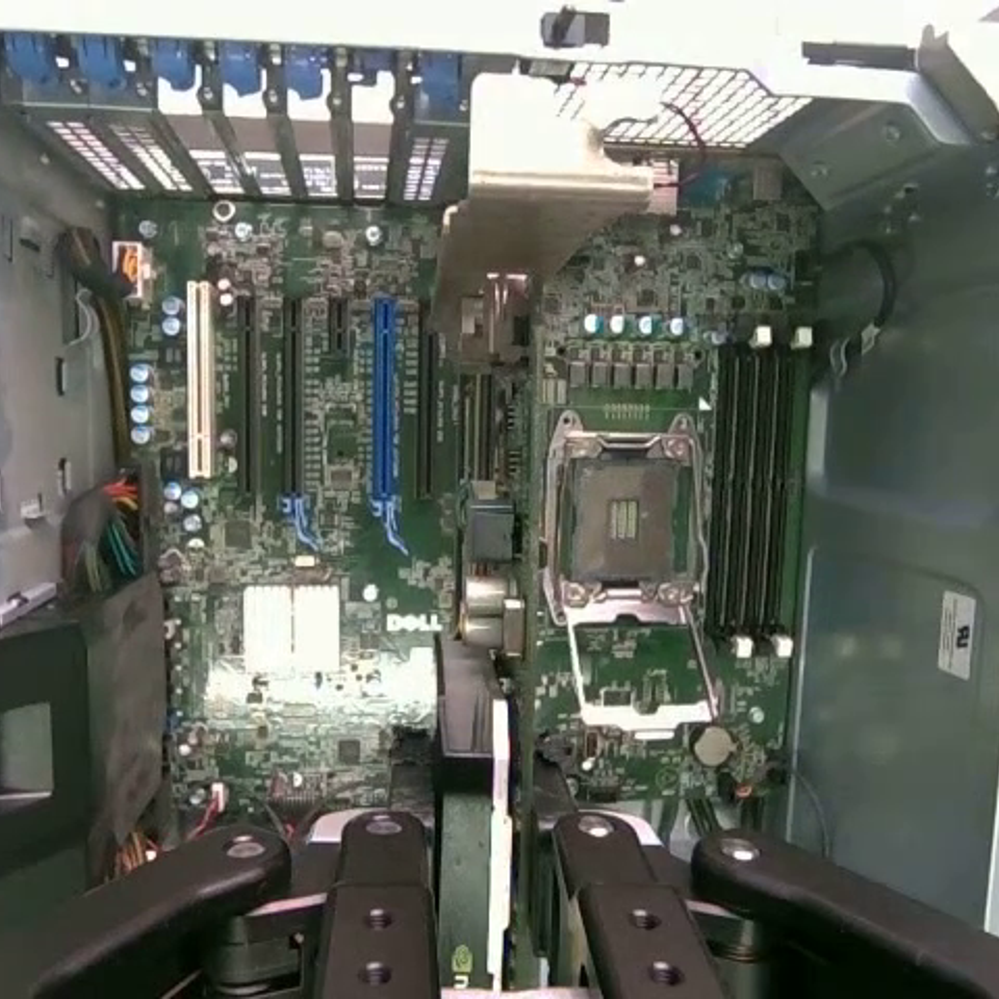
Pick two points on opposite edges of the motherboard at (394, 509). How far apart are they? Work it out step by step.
Actual size ≈ 30.3 cm
Endpoints: (165, 520), (797, 492)
Apparent size = √((797 − 165)² + (520 − 492)²) = 633 px
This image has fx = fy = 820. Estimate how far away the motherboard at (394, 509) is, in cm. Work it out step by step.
Depth = focal length × actual size ÷ apparent size = 820 × 30.3 ÷ 633 = 39.3 cm
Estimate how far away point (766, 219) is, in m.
0.386
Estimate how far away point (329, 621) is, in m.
0.384
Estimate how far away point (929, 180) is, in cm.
28.5
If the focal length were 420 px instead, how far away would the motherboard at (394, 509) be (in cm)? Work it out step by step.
Depth = focal length × actual size ÷ apparent size = 420 × 30.3 ÷ 633 = 20.1 cm
